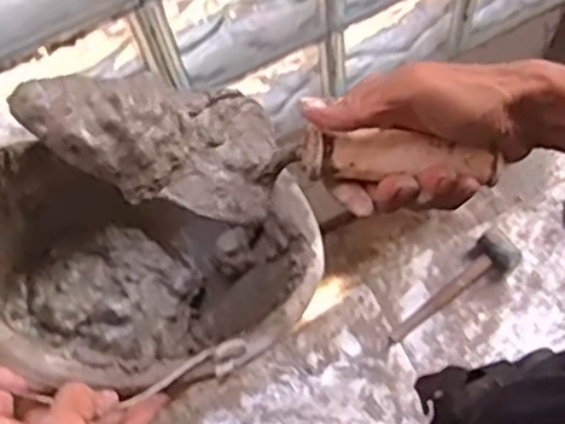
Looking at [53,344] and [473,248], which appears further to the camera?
[473,248]

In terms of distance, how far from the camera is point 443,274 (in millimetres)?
1486

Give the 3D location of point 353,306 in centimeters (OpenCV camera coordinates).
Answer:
(13.1, 17.4, 149.1)

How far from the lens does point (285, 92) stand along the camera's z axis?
1030 millimetres

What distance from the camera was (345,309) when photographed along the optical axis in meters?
1.487

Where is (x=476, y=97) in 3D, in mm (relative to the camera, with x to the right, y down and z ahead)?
(100, -59, 421)

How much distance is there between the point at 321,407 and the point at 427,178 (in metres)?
1.046

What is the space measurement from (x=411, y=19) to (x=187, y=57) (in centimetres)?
33.7

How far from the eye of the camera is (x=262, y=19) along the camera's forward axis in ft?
2.845

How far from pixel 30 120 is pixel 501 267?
1164 millimetres

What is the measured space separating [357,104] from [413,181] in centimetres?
5.7

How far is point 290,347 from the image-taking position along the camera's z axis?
57.68 inches

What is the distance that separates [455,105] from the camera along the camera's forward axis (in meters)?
0.423

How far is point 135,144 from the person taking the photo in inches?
17.37

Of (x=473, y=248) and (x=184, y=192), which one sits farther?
(x=473, y=248)

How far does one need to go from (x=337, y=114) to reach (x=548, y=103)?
0.113 m

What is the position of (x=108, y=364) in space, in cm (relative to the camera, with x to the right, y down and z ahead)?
(-10.0, 8.8, 47.7)

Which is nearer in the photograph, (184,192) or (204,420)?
(184,192)

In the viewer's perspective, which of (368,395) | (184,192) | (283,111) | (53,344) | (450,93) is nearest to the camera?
(450,93)

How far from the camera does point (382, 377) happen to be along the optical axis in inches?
56.42

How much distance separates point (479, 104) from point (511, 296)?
3.645ft

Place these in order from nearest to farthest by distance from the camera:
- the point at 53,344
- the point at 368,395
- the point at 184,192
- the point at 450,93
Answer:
the point at 450,93
the point at 184,192
the point at 53,344
the point at 368,395

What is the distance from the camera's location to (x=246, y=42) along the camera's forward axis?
88.1 centimetres
